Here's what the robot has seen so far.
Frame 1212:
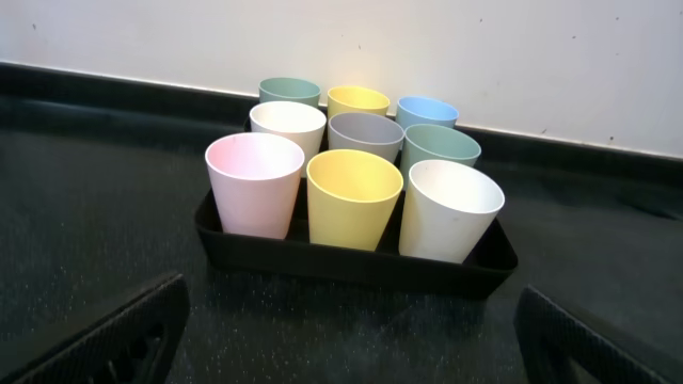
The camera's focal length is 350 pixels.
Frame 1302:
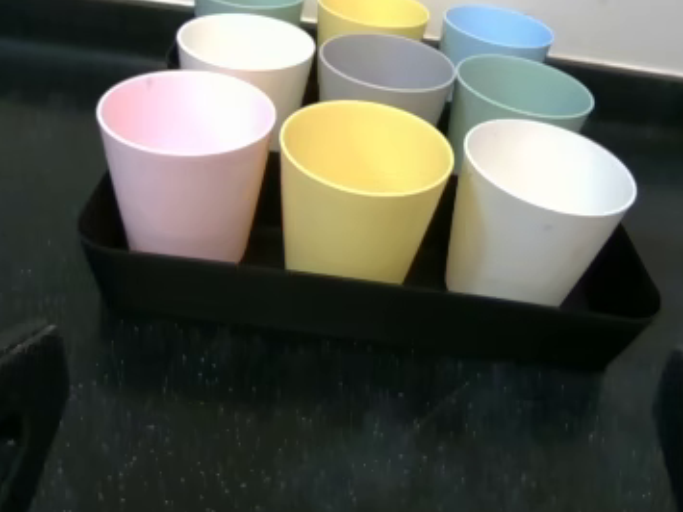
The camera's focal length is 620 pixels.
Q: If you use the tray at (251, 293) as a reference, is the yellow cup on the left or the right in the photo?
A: Right.
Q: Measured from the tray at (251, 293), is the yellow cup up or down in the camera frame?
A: Up.
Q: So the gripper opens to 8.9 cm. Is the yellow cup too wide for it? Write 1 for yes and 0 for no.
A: 0
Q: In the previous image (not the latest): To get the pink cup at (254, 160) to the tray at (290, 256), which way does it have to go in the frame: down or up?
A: Down.
